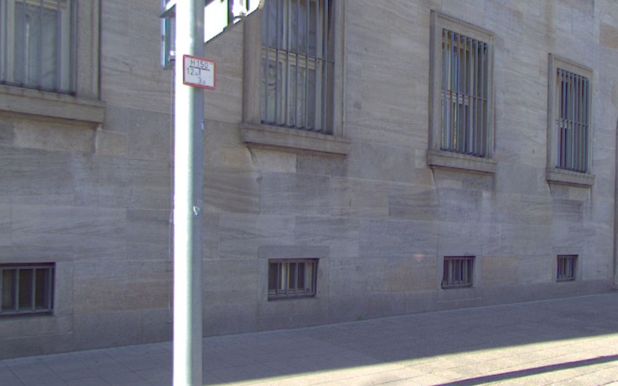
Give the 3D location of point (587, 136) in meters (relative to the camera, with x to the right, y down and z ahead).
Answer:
(5.88, -1.14, 12.49)

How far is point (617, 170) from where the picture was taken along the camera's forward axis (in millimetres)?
13211

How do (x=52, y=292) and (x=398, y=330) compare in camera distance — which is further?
(x=398, y=330)

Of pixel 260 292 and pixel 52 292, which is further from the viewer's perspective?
pixel 260 292

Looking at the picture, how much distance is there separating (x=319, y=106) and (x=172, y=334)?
3.70 metres

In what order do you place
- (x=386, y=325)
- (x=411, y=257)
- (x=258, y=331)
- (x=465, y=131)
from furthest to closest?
(x=465, y=131) > (x=411, y=257) > (x=386, y=325) > (x=258, y=331)

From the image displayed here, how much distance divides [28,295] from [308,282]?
11.6 feet

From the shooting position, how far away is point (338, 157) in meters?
8.68

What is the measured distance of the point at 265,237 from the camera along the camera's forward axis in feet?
26.0

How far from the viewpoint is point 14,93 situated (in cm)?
628

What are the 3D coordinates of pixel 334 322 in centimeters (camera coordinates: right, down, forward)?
(36, 172, 832)

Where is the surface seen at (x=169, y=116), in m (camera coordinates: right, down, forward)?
(-1.58, -0.84, 7.29)

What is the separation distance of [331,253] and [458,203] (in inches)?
111

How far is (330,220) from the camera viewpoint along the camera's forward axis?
28.0 feet

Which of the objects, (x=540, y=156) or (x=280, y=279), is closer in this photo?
(x=280, y=279)

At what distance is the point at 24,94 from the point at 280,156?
302cm

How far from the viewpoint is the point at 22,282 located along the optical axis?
6.52m

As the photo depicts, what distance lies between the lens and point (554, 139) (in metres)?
11.7

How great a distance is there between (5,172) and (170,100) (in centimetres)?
188

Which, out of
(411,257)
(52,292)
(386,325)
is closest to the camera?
(52,292)

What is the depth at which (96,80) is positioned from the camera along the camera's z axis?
6.81 meters

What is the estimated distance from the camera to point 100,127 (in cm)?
686

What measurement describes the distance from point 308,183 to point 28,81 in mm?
3439
